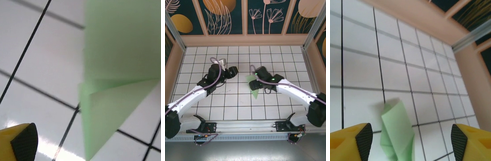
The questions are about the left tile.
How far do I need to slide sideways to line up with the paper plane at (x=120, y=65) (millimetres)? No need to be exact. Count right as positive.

20

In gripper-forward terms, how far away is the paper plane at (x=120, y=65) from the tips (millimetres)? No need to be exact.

133

